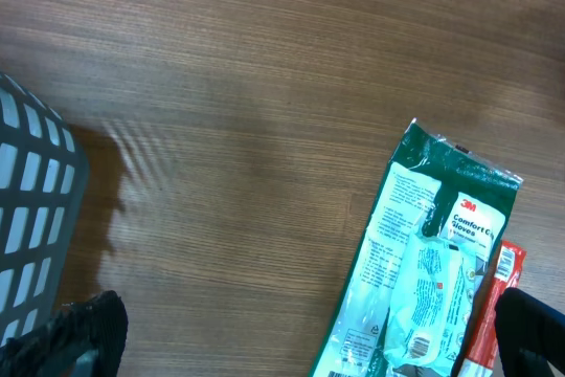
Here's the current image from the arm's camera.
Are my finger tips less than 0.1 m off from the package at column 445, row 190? No.
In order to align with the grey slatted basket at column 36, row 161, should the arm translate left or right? Left.
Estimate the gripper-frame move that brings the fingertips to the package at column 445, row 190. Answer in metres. Right: 0.122 m, down: 0.072 m, forward: 0.222 m.
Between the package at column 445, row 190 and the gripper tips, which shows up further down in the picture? The gripper tips.
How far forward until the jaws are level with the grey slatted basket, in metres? 0.119 m.
